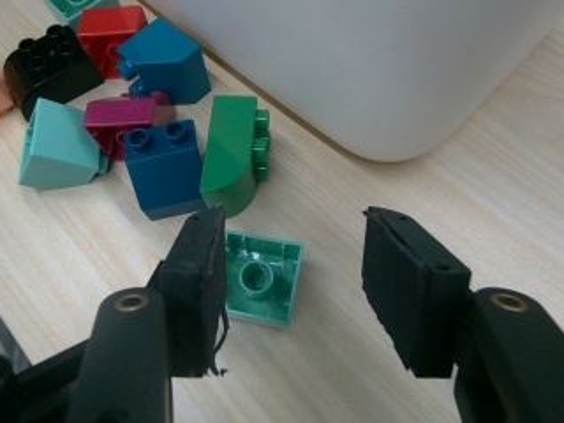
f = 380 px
**Question:** Does the green curved brick near x=238, y=145 appear to the left or to the right of the small green square plastic brick near x=64, y=159 in the frame?
**Answer:** right

**Question:** is the green curved brick near x=238, y=145 less than 6 centimeters across
**Answer:** Yep.

**Question:** Compared to the red block near x=110, y=23, does the green curved brick near x=238, y=145 lie to the left or the right in this wrist-camera image?
**Answer:** right

**Question:** As seen in the frame, should the red block near x=110, y=23 be carried up or down to reach the green curved brick near x=238, y=145?
**Answer:** down

**Question:** In the image, is the red block near x=110, y=23 down or up with respect to the small green square plastic brick near x=64, y=159?
**Answer:** up

